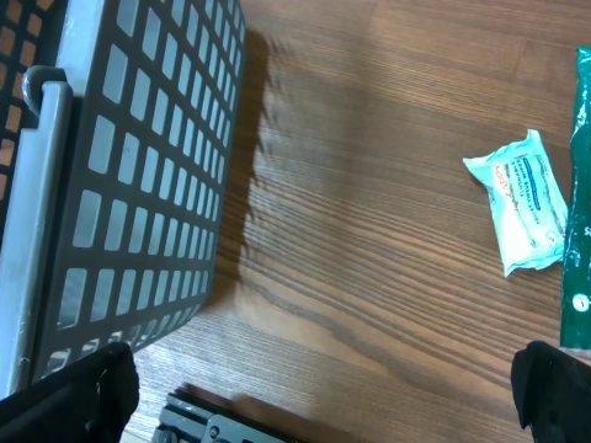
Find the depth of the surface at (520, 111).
39.0 cm
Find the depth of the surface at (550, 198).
34.3 cm
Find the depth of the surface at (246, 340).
41.1 cm
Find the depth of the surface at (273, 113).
44.3 cm
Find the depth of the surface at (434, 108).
40.8 cm
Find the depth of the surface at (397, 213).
39.9 cm
